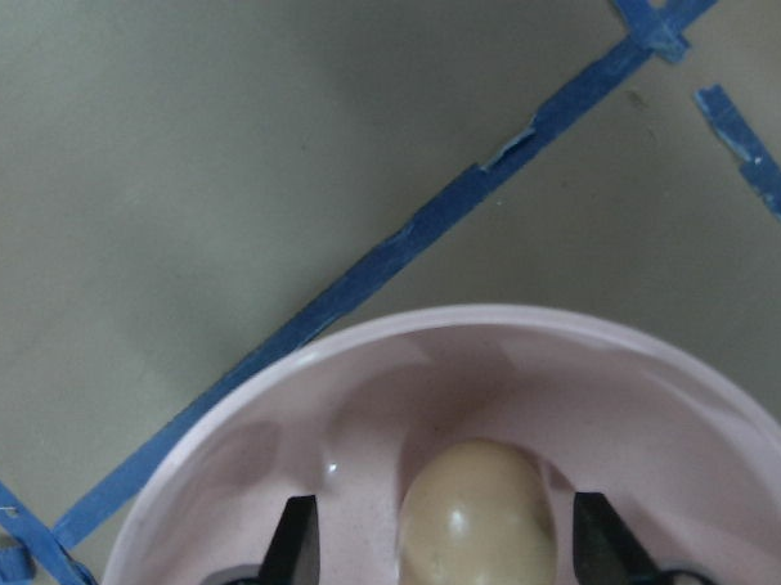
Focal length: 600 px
Operator question: how far should I jog the arm left/right and up/down to center on the pink bowl at <627, 418>? 45mm right; 31mm up
Tell me the gap between the fingertips and the egg at <475, 539>. 20mm
Tell me the distance from the viewpoint to the pink bowl at <627, 418>. 150mm
